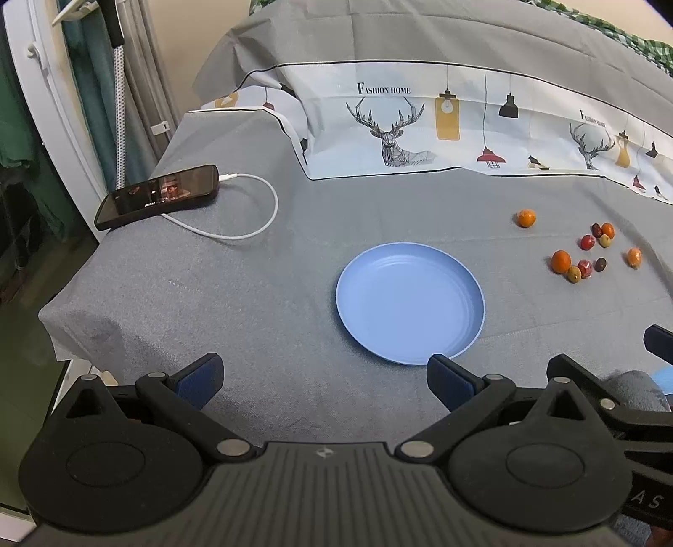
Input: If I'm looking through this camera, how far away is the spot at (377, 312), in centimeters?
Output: 40.3 centimeters
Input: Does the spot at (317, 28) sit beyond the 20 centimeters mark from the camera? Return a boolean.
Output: true
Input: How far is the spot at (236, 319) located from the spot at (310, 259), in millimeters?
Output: 183 millimeters
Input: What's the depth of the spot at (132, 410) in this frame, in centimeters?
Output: 8.0 centimeters
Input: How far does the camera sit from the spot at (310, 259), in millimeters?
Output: 454 millimeters
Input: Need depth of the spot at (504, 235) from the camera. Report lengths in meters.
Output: 0.491 meters
